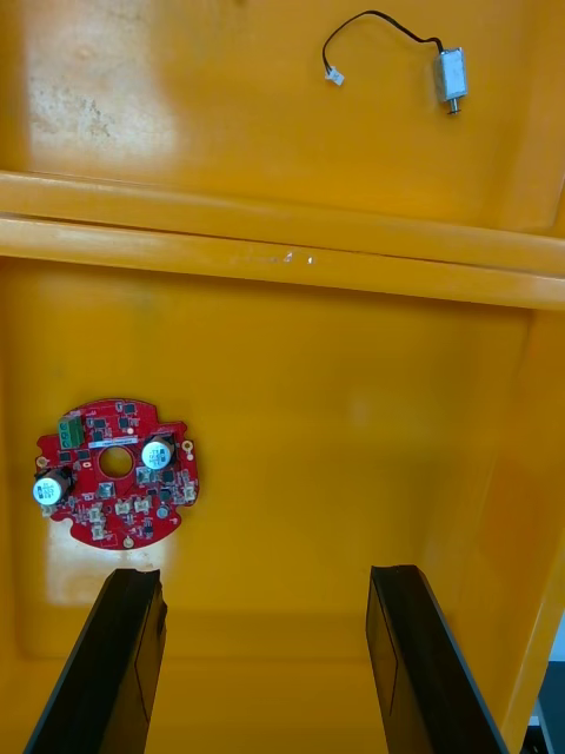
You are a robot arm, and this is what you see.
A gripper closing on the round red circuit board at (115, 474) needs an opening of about 85 mm.
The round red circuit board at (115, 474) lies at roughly 270 mm from the camera.
